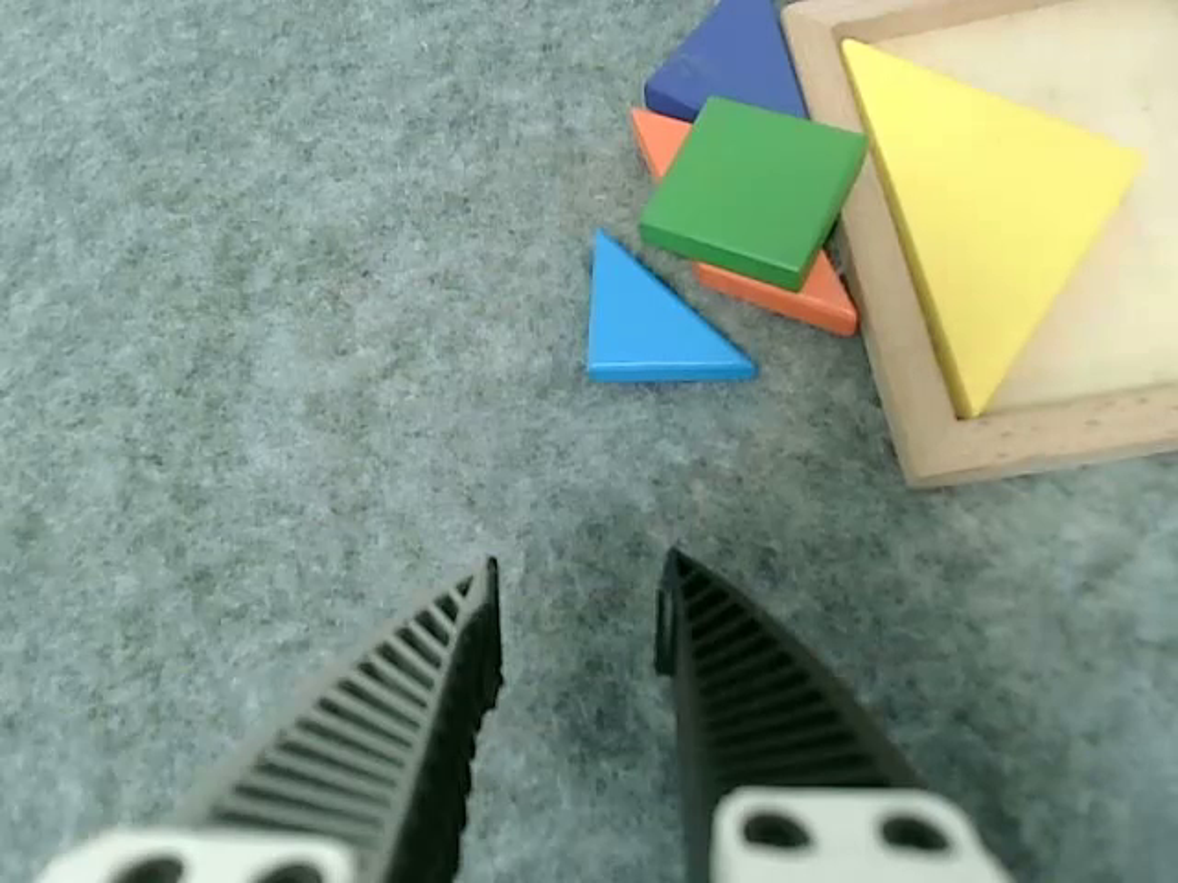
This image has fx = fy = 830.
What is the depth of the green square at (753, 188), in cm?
16.2
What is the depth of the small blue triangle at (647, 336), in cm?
16.3
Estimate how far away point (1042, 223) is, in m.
0.153
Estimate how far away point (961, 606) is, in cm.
14.2
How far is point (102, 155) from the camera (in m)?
0.199
